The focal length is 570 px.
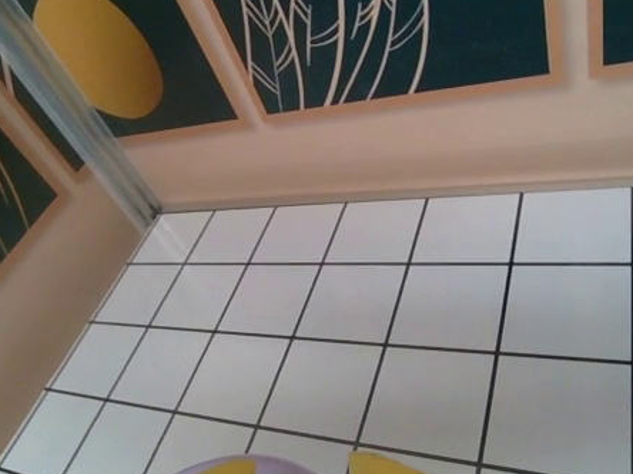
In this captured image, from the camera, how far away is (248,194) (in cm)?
79.4

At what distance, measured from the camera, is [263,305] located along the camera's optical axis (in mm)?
617

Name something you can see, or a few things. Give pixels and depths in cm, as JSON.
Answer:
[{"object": "tiled table", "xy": [432, 362], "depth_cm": 49.2}]

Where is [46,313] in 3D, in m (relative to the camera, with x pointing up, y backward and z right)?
(-0.101, -0.721, -0.358)

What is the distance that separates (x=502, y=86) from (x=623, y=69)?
3.98 inches

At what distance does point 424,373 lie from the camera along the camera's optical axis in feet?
1.60

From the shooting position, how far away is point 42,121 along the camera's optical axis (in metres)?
0.74

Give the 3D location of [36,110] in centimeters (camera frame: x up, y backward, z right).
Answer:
(16.6, -73.2, -36.7)

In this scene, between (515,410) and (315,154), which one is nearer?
(515,410)

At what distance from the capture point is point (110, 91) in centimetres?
73.7

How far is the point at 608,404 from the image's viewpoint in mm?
414

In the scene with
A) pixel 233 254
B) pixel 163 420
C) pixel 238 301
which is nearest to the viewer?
pixel 163 420

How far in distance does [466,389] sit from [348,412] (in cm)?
10.2

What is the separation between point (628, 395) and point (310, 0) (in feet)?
1.45

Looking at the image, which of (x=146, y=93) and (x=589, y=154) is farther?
(x=146, y=93)

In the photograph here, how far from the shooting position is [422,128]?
24.61 inches

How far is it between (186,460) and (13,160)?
1.468ft

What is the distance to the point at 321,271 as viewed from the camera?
624 mm
